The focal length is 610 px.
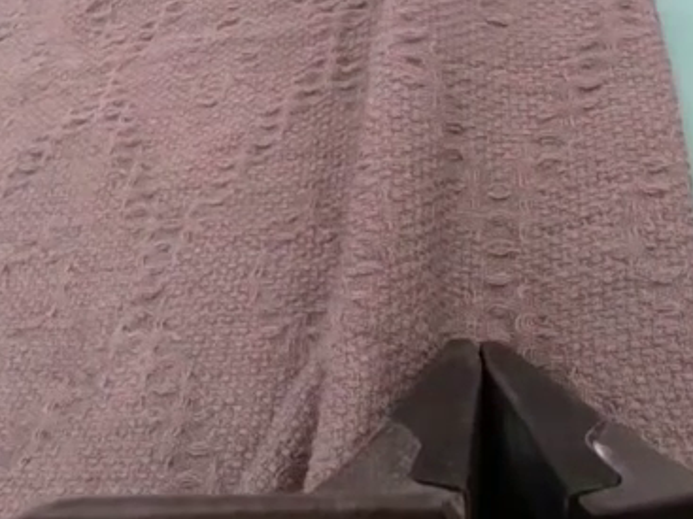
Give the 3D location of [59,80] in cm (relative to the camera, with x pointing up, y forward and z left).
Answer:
(5.5, 19.9, 8.7)

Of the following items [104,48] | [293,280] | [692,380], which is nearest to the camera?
[692,380]

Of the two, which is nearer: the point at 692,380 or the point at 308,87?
the point at 692,380

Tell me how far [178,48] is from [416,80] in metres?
0.08

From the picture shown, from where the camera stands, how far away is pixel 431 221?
0.13 m

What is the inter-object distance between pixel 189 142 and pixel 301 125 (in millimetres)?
31

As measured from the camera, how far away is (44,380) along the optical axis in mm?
149

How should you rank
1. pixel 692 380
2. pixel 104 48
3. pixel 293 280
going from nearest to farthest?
pixel 692 380, pixel 293 280, pixel 104 48

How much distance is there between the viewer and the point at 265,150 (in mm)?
163

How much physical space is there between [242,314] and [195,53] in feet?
0.29

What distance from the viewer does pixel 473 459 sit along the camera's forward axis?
68 millimetres

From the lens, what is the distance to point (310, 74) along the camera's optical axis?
0.561ft

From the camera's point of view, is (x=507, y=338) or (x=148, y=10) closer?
(x=507, y=338)

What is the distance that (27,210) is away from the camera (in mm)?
175

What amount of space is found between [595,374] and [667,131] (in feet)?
0.19

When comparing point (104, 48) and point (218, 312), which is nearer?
point (218, 312)

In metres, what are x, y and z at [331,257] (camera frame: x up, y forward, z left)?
(0.000, 0.142, 0.003)

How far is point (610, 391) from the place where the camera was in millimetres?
106

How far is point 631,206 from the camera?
0.401 ft

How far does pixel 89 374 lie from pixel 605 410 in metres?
0.11

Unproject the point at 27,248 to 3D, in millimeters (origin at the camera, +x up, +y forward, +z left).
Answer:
(3, 169, 82)

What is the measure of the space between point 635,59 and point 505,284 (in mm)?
66

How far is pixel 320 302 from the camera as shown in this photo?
0.14 meters
